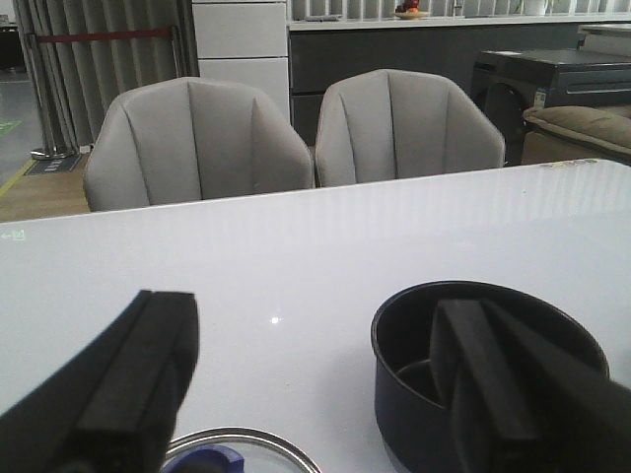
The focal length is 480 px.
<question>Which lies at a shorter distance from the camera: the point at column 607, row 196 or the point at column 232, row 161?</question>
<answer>The point at column 607, row 196 is the nearer one.</answer>
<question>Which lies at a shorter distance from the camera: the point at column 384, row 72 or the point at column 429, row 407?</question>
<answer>The point at column 429, row 407 is the nearer one.</answer>
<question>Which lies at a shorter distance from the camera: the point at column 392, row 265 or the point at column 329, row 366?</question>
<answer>The point at column 329, row 366 is the nearer one.</answer>
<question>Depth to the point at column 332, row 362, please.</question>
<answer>Its depth is about 48.1 cm.</answer>
